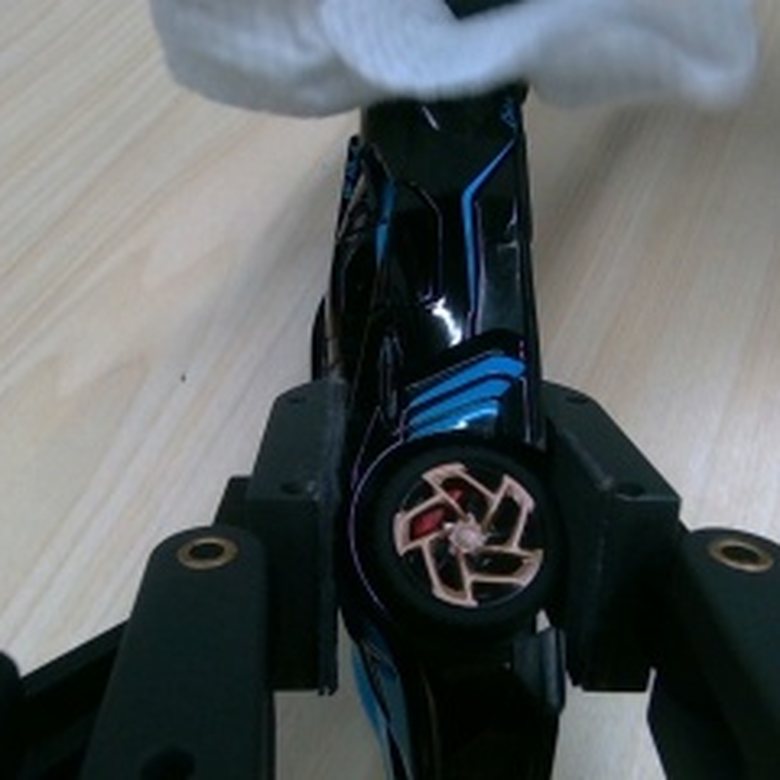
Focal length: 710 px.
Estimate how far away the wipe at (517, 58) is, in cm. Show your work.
Real size: about 8.8 cm
Edge pixels: (167, 58), (755, 58)
Size in pixels = 755 - 167 = 588 px
Depth = focal length * real size / size in pixels = 710 * 8.8 / 588 = 10.6 cm
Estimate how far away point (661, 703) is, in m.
0.073
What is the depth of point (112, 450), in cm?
16.2
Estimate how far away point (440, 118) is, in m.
0.096
